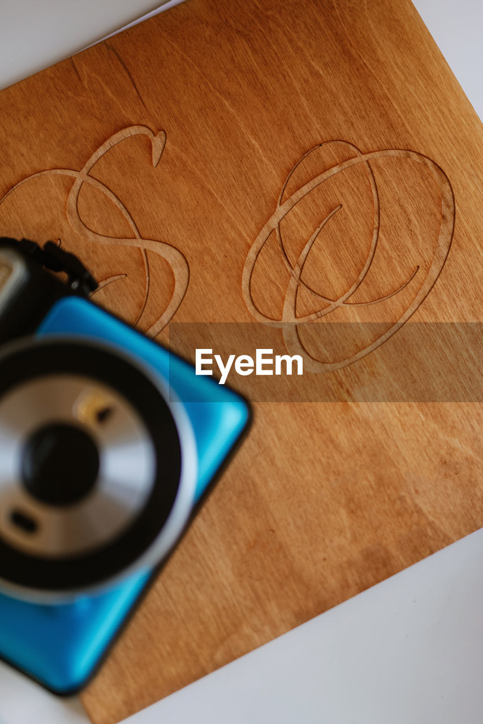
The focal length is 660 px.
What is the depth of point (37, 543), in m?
0.183
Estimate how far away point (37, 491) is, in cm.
17.6
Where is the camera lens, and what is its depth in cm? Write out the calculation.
Location: (60, 464)
Endpoints: (54, 504), (66, 423)
Size in the image = √((66 - 54)² + (504 - 423)²) = 82 px
True size ≈ 2.2 cm
Depth = focal length × true size / size in the image = 660 × 2.2 / 82 = 17.7 cm
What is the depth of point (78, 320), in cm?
25.1
